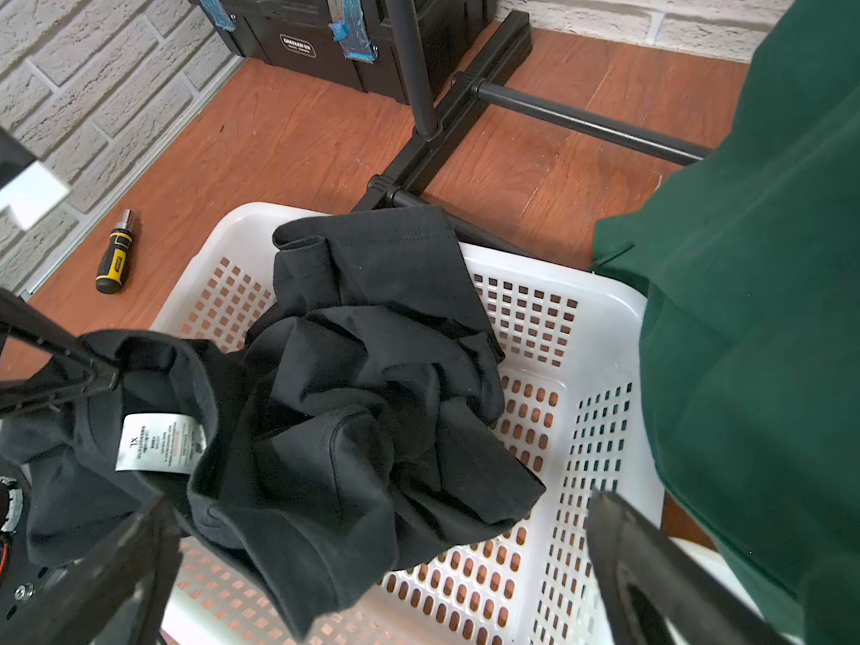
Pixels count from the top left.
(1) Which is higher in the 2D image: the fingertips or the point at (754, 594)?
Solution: the fingertips
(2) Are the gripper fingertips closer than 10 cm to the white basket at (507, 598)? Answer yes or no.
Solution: no
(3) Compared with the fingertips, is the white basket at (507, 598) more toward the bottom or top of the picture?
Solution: bottom
